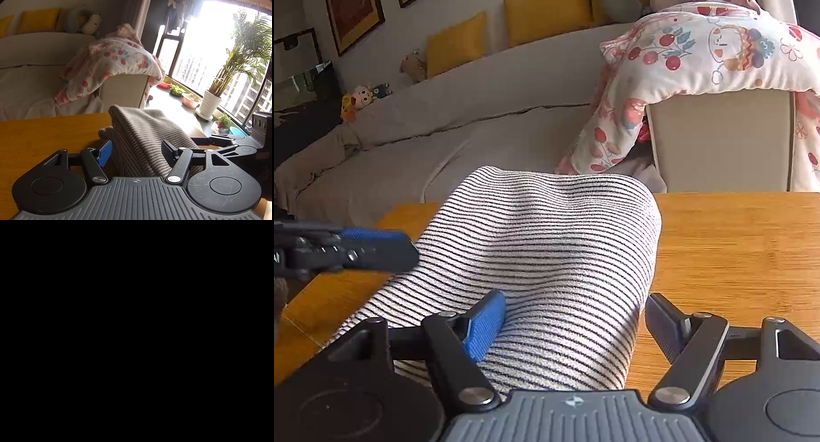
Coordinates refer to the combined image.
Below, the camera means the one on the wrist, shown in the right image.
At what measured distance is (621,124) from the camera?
47.5 centimetres

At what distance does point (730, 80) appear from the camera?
36.8 centimetres

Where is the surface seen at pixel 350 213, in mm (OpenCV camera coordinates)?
(-780, -27, 1154)

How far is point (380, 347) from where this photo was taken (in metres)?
0.073

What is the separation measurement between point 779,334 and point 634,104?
1.344 ft

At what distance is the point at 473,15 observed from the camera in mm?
1401

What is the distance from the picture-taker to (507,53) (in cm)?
126.2

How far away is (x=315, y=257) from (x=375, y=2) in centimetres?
230.5

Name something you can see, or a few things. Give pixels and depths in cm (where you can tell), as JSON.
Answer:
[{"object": "floral blanket", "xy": [725, 50], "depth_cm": 35.9}, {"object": "beige sofa", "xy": [481, 135], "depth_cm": 103.1}, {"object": "wooden table", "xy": [748, 253], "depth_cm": 21.4}, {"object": "black-and-white striped garment", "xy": [561, 241]}]

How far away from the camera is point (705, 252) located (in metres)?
0.231

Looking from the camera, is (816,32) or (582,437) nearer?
(582,437)

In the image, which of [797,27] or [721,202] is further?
[797,27]

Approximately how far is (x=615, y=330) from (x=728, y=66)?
1.342ft

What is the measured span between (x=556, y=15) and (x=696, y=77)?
101.7 centimetres

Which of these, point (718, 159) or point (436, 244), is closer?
point (436, 244)

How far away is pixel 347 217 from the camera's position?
1208 millimetres

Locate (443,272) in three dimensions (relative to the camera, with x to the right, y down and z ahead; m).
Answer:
(-0.053, 0.026, 0.162)

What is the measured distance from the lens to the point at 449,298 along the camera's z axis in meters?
0.152
